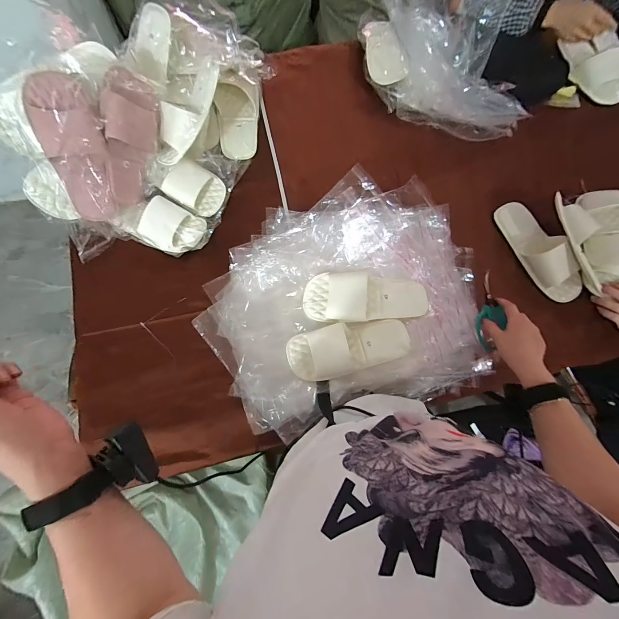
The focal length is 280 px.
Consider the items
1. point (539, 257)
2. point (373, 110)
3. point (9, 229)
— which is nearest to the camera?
point (539, 257)

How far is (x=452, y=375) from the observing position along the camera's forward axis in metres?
0.551

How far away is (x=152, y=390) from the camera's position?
20.85 inches

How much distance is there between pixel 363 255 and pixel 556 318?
0.454m

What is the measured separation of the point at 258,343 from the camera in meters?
0.518

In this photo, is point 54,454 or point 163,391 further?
point 163,391

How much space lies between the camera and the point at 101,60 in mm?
496

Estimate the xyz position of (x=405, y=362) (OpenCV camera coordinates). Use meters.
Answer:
(0.180, 0.098, 0.524)

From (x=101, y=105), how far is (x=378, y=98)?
608 millimetres

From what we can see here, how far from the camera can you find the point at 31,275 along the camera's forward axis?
140.2 cm

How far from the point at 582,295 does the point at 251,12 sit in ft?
5.321

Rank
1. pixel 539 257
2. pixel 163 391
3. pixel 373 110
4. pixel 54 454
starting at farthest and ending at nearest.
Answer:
1. pixel 373 110
2. pixel 539 257
3. pixel 163 391
4. pixel 54 454

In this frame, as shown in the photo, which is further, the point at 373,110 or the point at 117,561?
the point at 373,110

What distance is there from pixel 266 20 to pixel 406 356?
1.622 m

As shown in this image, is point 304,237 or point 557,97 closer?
point 304,237

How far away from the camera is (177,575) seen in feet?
0.994

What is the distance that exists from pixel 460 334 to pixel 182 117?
27.57 inches

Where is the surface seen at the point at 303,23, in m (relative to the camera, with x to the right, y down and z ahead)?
(-0.027, -1.416, 1.387)

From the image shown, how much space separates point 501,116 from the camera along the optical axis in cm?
68.0

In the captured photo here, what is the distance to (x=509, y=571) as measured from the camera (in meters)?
0.173

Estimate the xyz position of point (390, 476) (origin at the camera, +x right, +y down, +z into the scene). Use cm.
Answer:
(7.0, 14.5, 24.3)

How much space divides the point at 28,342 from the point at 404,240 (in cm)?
177.1

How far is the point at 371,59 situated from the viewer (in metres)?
0.717
